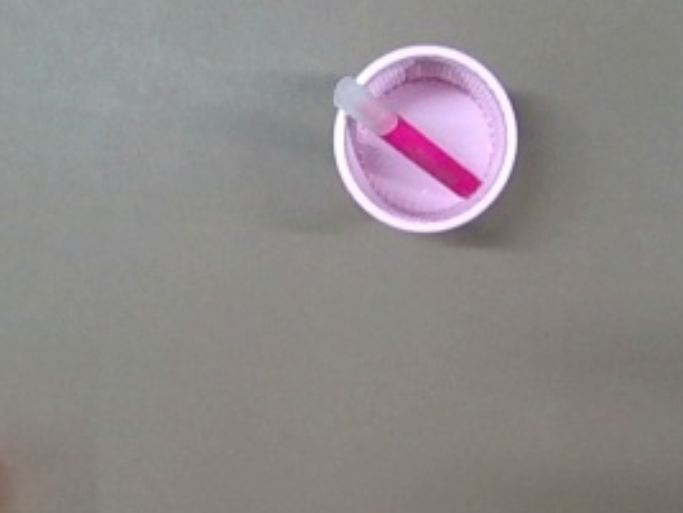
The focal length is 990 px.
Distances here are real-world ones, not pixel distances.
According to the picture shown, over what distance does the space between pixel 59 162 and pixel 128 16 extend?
0.10 metres

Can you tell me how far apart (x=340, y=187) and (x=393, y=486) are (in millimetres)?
187

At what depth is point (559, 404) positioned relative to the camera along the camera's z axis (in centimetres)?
59.6

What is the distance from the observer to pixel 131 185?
61.0cm

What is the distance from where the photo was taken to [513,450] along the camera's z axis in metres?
0.60

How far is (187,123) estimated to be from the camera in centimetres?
60.4

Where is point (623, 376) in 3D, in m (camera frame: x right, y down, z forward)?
(0.172, 0.073, 0.591)

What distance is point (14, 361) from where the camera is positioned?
0.62 metres

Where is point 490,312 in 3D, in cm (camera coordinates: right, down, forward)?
(9.0, 3.5, 59.6)

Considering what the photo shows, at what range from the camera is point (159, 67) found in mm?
603

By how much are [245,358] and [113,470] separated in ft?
0.37

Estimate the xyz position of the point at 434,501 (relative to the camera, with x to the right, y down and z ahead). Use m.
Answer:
(0.059, 0.154, 0.607)

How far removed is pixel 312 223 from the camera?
60.2 cm

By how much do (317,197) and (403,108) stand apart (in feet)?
0.24

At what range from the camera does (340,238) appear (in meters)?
0.60

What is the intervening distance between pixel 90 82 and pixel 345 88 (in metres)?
0.20

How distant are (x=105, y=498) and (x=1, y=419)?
82 millimetres

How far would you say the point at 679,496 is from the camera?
0.59 metres
